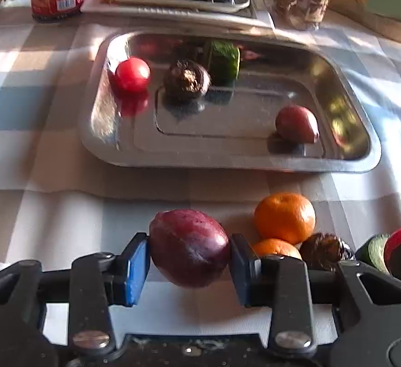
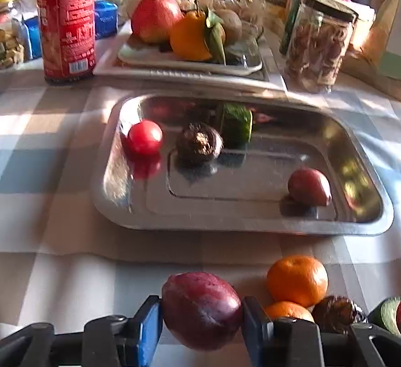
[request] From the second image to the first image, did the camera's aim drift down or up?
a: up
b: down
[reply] b
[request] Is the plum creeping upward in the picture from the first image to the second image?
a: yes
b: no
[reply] b
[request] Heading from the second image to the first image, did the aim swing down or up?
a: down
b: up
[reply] a
